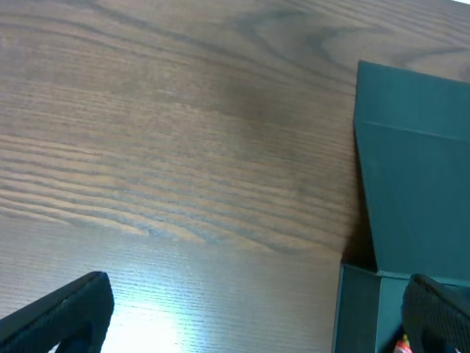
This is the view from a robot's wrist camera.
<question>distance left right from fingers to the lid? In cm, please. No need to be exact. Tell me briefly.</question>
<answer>Estimate: 20 cm to the right.</answer>
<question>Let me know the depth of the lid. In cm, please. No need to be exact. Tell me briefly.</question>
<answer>Somewhere near 31 cm.</answer>
